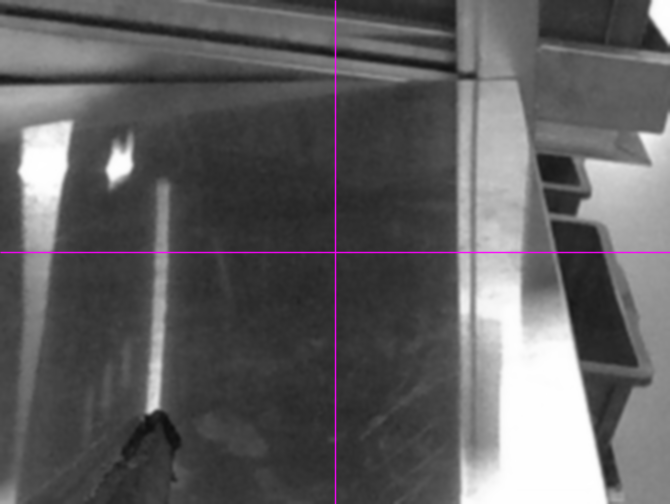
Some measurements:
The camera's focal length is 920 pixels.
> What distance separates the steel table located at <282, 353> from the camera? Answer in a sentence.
The depth of the steel table located at <282, 353> is 0.450 m.
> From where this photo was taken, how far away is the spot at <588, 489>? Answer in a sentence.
From the look of it, the spot at <588, 489> is 0.359 m from the camera.
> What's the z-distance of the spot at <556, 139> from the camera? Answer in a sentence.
From where the picture was taken, the spot at <556, 139> is about 0.811 m away.
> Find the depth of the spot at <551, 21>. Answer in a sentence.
The distance between the lens and the spot at <551, 21> is 0.784 m.
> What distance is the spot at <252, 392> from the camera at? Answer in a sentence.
The depth of the spot at <252, 392> is 0.428 m.
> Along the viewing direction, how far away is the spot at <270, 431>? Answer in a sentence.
The z-distance from the camera to the spot at <270, 431> is 0.403 m.
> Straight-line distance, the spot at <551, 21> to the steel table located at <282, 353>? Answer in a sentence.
The distance from the spot at <551, 21> to the steel table located at <282, 353> is 0.468 m.
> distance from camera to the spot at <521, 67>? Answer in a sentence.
In this image, the depth of the spot at <521, 67> is roughly 0.721 m.
